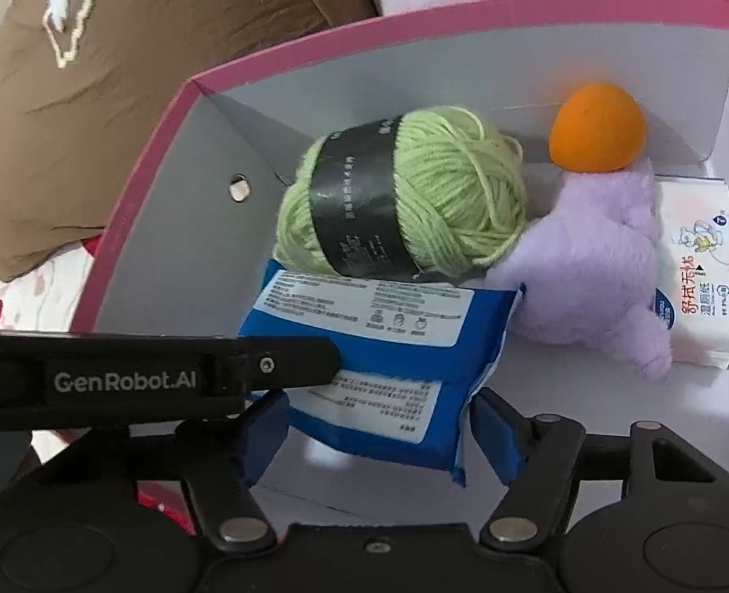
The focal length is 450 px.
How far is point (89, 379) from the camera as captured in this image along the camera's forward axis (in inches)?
3.31

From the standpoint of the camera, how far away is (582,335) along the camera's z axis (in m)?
0.16

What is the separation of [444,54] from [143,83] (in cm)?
21.9

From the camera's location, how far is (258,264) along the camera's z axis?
0.29m

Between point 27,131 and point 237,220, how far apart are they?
1.042ft

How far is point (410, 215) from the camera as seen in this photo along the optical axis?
0.610 ft

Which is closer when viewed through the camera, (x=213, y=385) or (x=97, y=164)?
(x=213, y=385)

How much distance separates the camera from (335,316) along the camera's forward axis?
170 millimetres

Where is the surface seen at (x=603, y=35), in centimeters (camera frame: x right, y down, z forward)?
(9.7, -10.7, 14.6)

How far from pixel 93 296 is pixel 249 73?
0.14 metres

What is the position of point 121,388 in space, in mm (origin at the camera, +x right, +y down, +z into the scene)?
(-53, 20, 88)

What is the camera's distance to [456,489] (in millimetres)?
192

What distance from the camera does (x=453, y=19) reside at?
0.16 metres

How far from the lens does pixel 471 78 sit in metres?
0.19

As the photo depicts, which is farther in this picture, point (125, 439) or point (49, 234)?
point (49, 234)

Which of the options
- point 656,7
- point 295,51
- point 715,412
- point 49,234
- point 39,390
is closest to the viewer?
point 39,390

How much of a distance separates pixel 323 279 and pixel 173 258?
9.7 centimetres

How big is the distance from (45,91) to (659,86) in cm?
48.4

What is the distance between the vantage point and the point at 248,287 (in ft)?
0.94

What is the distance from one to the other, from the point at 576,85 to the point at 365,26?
9.8 centimetres

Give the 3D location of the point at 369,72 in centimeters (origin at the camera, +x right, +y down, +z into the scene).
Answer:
(0.2, -10.7, 20.2)

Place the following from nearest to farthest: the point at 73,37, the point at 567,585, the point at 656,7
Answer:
1. the point at 567,585
2. the point at 656,7
3. the point at 73,37

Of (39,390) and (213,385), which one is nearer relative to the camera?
(39,390)
